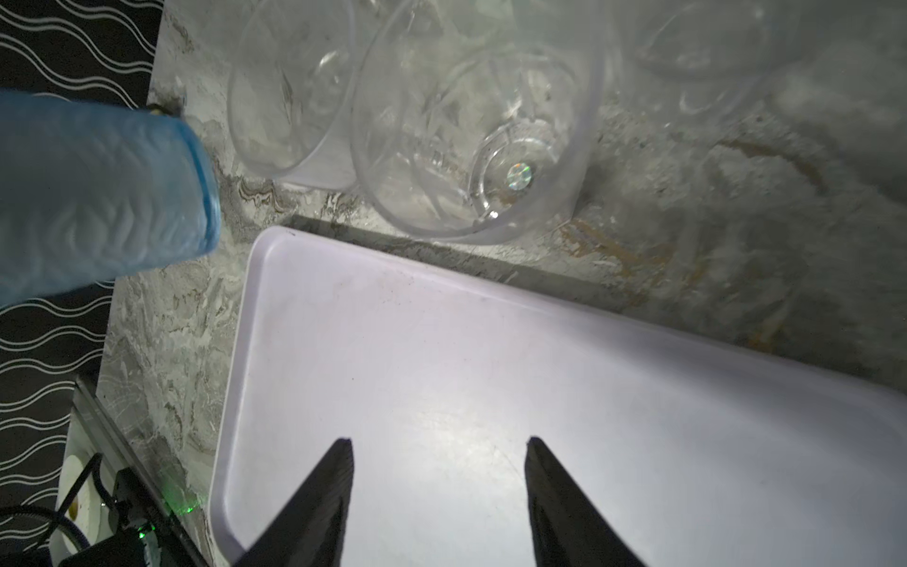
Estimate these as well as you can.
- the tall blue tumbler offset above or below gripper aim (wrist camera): up 55 mm
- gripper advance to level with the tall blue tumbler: 63 mm
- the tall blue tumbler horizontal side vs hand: left
